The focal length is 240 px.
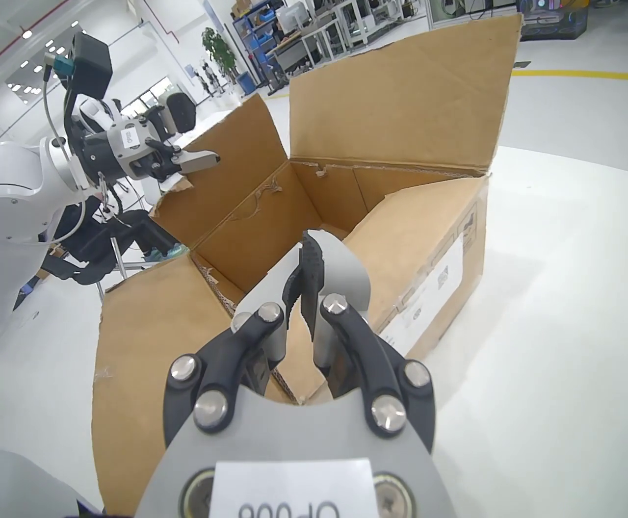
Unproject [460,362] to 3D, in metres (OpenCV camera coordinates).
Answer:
(0.171, 0.125, 0.249)

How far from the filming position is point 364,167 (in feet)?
0.963

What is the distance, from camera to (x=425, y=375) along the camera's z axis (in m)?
0.067

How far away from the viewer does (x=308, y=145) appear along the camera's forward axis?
0.376 metres

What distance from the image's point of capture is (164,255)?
1963 mm

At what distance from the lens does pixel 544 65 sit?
1416mm

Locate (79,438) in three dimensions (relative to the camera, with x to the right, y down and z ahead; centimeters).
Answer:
(-142.2, 119.5, 132.1)

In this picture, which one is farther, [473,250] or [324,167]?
[324,167]

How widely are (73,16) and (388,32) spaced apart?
23.789 feet

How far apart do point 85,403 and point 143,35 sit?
7.807 meters

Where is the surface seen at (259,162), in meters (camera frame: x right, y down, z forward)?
(-0.072, -0.133, 0.361)

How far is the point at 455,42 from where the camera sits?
18.1cm

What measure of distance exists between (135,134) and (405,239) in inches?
13.24

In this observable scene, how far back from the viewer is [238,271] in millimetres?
414

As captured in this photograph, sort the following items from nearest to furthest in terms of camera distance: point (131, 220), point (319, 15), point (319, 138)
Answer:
1. point (319, 138)
2. point (131, 220)
3. point (319, 15)

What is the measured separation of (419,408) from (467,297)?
0.266 metres

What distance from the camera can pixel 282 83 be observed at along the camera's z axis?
4896 mm

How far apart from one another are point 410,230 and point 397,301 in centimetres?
7.0

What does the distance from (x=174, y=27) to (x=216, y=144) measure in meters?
7.862

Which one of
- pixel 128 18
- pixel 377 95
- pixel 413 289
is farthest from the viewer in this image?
pixel 128 18

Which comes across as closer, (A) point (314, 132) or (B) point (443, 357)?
(B) point (443, 357)

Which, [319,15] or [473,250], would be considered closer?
[473,250]

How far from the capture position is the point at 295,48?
4.587m
